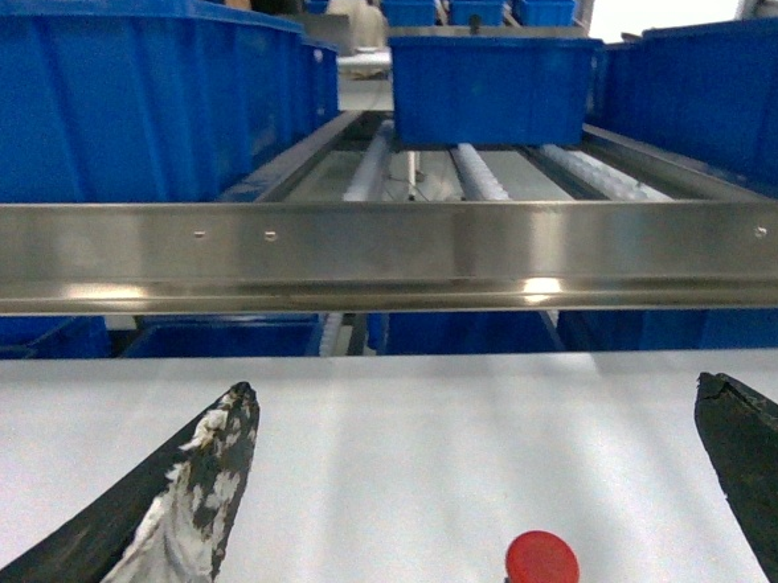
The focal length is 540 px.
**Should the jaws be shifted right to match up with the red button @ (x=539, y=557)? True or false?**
True

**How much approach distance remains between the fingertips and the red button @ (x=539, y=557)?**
Approx. 2.9 inches.

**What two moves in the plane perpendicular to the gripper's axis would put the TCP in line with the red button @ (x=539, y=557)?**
Right 1.6 inches / down 6.7 inches.

